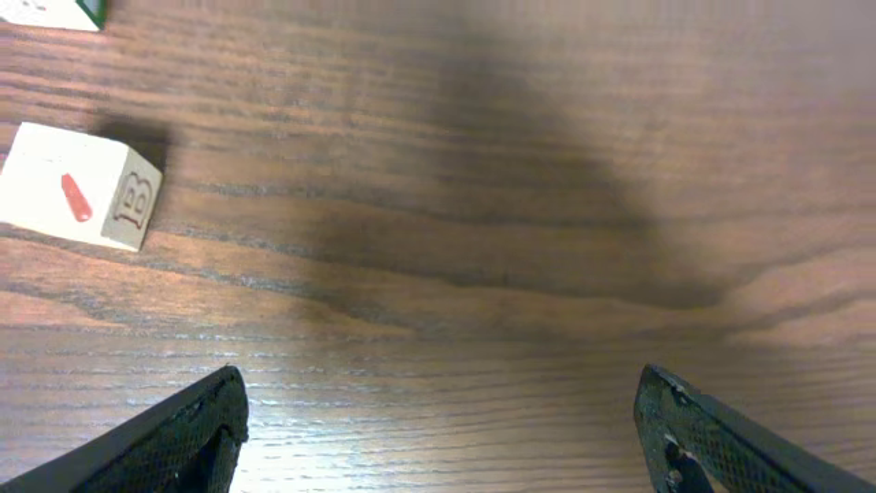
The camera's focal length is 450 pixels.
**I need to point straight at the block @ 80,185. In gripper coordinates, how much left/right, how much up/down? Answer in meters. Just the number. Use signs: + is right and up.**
[-0.113, 0.030]

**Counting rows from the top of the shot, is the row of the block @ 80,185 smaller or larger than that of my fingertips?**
smaller

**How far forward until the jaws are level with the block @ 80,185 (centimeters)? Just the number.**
6.2

